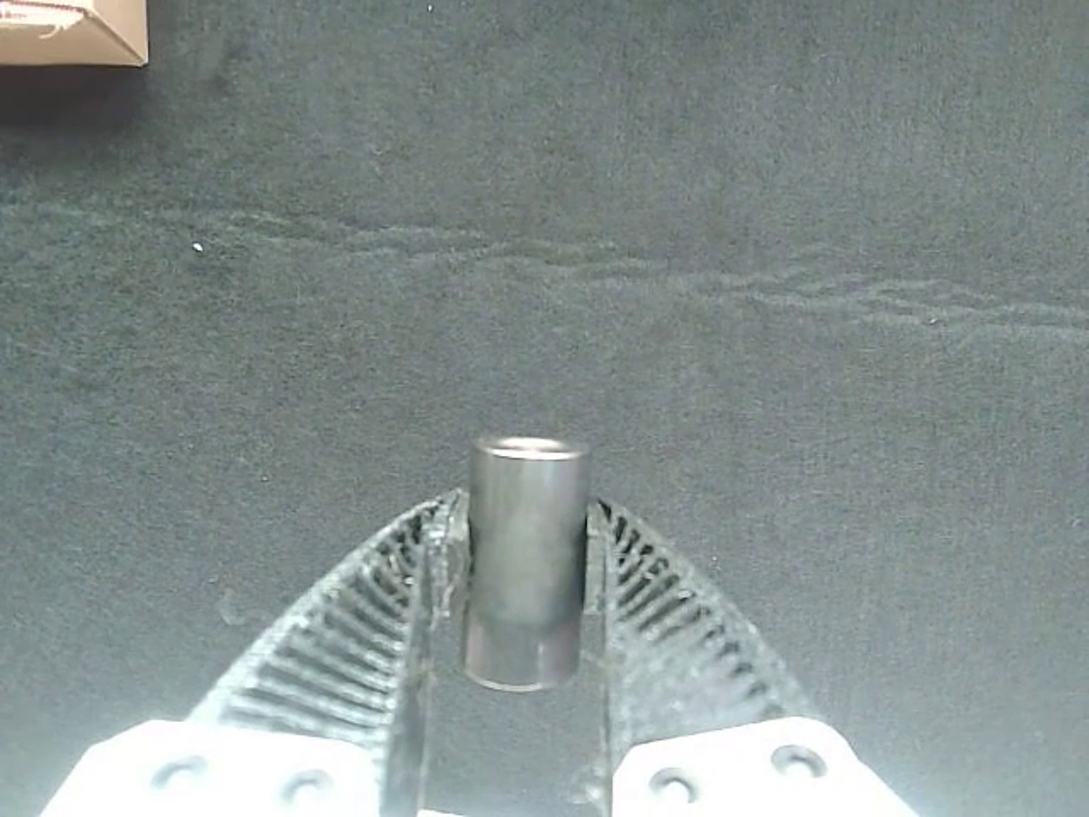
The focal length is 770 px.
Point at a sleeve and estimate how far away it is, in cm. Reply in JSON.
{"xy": [530, 572], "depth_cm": 12.5}
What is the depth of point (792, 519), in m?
0.288
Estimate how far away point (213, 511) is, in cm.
26.9
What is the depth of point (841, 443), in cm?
28.8
